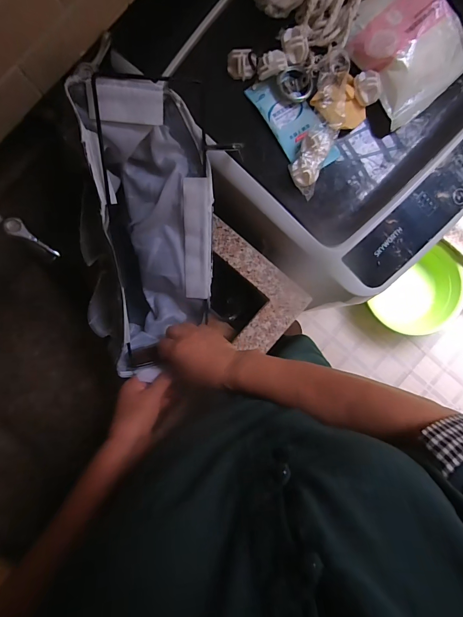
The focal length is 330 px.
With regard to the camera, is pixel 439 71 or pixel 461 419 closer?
pixel 461 419

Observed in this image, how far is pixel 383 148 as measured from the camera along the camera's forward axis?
0.425 meters

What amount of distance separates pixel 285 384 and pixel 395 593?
205 mm

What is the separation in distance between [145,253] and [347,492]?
0.396m

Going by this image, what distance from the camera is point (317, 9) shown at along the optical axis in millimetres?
376

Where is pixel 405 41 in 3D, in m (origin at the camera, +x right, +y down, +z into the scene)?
(0.205, -0.314, 0.367)

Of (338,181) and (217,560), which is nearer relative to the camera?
(217,560)

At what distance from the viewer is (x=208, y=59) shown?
1.404ft

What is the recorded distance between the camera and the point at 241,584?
0.180 meters

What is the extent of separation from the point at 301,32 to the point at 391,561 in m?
0.501

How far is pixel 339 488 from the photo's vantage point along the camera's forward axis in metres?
0.199

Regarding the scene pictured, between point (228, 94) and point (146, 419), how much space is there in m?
0.443

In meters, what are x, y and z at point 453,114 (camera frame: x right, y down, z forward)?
(0.292, -0.256, 0.414)

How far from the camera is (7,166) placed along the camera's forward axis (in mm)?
485

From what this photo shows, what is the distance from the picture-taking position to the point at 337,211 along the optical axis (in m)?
0.431

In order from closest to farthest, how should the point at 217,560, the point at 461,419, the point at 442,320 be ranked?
1. the point at 217,560
2. the point at 461,419
3. the point at 442,320

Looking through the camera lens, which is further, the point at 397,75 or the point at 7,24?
the point at 397,75

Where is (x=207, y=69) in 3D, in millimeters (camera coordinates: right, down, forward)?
(-32, -323, 431)

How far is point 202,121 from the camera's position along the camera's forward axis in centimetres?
43.8

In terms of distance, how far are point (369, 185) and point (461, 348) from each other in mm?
1150

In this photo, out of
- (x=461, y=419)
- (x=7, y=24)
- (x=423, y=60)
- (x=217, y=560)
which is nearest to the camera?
(x=217, y=560)

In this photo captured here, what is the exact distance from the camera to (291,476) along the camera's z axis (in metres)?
0.215

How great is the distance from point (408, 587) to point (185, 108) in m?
0.454
